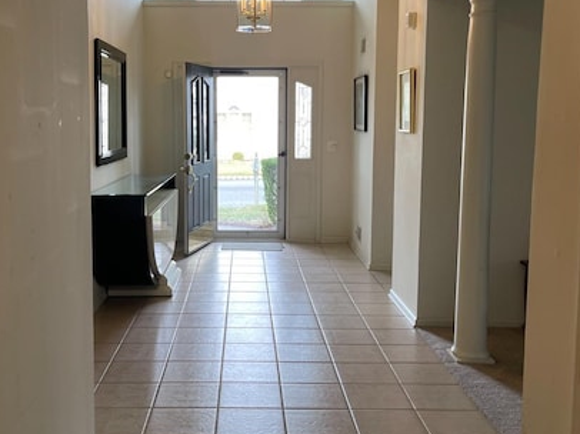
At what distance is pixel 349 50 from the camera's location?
7037mm

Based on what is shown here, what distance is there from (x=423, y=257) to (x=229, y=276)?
200cm

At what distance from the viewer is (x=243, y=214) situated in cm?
810

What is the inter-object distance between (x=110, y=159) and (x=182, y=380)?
2092 mm

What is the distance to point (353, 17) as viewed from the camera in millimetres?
6925

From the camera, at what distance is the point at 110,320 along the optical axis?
444 centimetres

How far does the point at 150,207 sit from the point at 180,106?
2305mm

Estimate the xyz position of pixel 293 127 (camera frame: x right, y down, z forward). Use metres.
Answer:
(0.04, -1.02, 7.33)

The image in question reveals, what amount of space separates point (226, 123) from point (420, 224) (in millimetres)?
3785

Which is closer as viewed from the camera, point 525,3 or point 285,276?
point 525,3

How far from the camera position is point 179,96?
6837mm

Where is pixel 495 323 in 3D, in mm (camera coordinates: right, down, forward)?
(1367, 709, 4473)

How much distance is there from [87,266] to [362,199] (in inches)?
169

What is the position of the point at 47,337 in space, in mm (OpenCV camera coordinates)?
(-756, 377, 1989)

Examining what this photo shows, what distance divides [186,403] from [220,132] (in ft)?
15.6

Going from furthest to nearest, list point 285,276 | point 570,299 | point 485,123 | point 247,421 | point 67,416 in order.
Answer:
1. point 285,276
2. point 485,123
3. point 247,421
4. point 67,416
5. point 570,299

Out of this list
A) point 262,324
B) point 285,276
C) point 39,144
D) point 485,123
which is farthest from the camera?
point 285,276

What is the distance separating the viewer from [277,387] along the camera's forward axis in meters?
3.39

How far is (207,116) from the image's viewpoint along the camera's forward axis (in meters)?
7.03

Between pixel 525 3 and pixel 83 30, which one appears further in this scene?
pixel 525 3

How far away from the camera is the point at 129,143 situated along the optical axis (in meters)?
5.86

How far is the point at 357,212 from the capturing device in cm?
675

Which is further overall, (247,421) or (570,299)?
(247,421)
